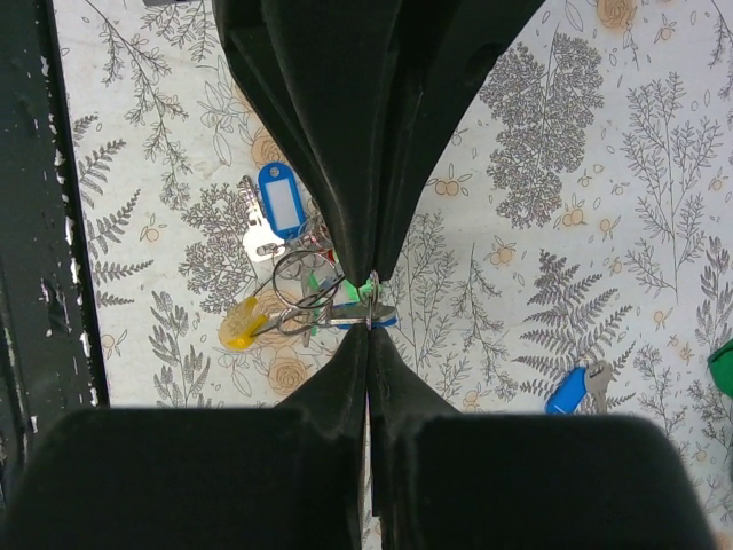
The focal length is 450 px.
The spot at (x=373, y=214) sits 11.5 cm from the camera.
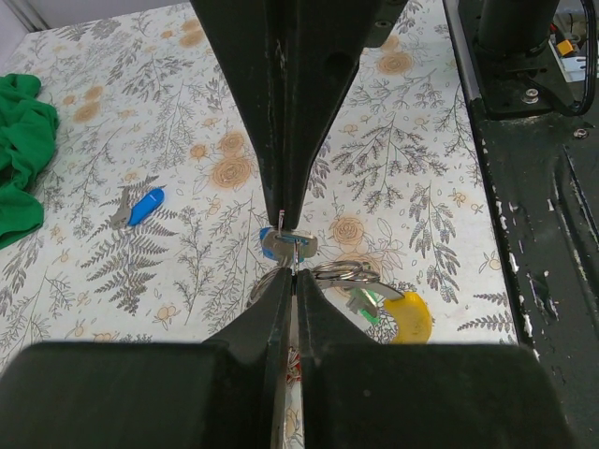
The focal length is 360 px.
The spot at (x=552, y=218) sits 27.5 cm from the camera.
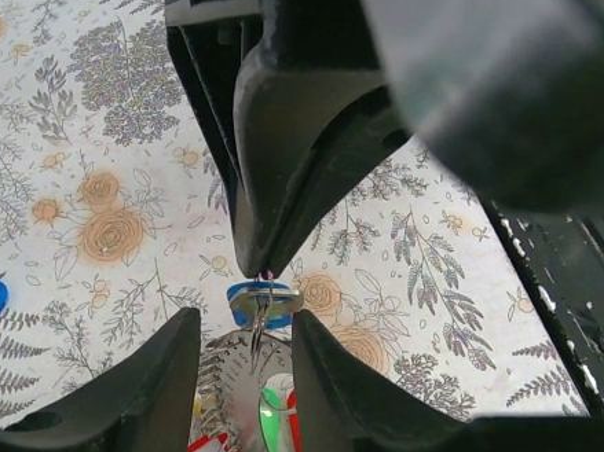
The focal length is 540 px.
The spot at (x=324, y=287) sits 31.6 cm from the camera.
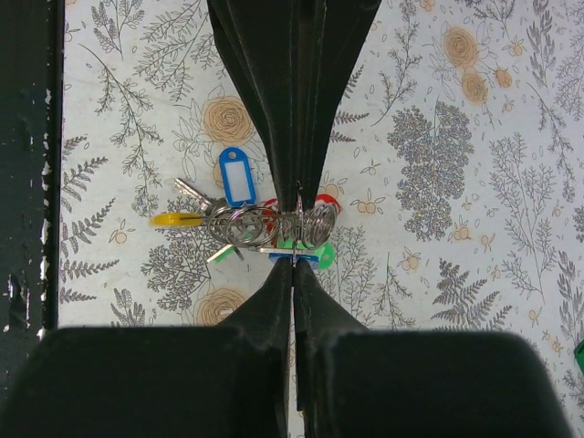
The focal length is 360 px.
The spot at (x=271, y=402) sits 5.8 cm from the camera.
